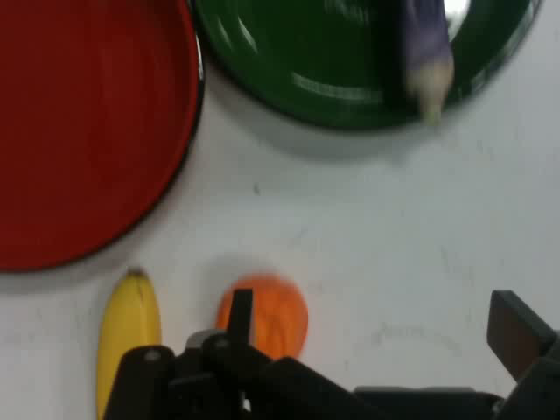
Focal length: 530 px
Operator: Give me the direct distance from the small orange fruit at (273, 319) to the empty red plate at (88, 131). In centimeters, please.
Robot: 17.9 cm
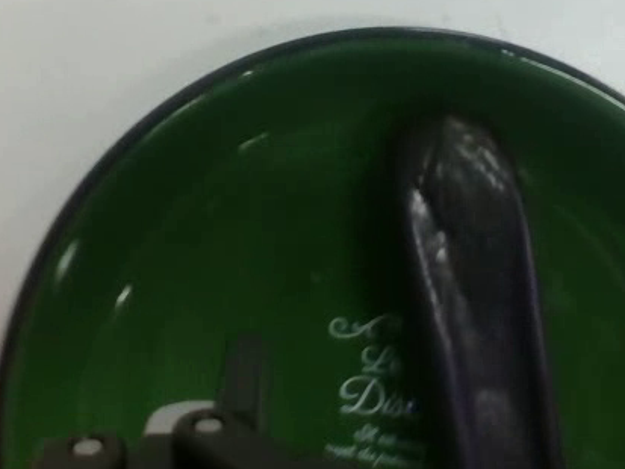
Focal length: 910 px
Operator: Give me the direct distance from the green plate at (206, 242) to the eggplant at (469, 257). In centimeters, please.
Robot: 8.3 cm
